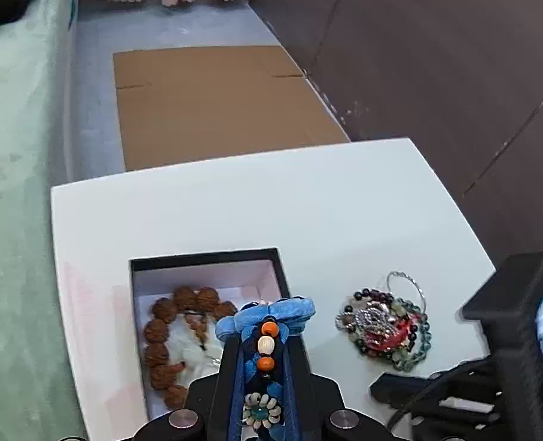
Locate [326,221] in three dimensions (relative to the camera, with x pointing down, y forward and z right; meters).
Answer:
(0.001, 0.365, 0.055)

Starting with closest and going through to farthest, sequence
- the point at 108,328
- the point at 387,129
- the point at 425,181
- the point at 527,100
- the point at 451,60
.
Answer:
the point at 108,328, the point at 425,181, the point at 527,100, the point at 451,60, the point at 387,129

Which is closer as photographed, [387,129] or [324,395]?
[324,395]

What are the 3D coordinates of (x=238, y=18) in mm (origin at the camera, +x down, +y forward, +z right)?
(-956, 1544, -145)

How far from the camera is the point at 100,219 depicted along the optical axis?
306 millimetres

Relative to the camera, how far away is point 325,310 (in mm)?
310

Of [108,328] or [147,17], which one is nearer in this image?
[108,328]

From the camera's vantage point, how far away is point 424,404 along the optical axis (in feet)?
0.702

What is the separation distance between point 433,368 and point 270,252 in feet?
0.629

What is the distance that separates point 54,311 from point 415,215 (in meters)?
0.379

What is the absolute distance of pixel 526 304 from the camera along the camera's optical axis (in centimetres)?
13.4

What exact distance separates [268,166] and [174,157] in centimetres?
63.5

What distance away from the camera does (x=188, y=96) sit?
112.5 centimetres

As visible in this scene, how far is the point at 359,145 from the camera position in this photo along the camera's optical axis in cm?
44.7

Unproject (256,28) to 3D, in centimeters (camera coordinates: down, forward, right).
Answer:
(-87.8, 151.6, -6.3)

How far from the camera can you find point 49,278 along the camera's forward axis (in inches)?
10.62

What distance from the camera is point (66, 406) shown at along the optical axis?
0.702 feet

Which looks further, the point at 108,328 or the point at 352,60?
the point at 352,60

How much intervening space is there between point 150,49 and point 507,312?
143.7 centimetres

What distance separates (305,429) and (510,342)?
115mm

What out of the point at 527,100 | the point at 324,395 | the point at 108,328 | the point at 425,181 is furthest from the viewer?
the point at 527,100

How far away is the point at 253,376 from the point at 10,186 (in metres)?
0.334

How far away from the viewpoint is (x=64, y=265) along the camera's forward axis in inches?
10.74
